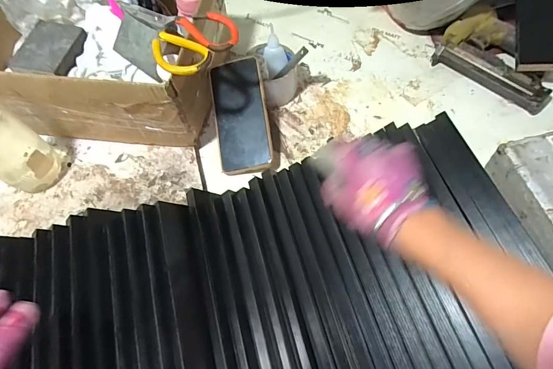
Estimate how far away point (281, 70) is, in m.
0.507
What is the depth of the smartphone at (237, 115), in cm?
50.8
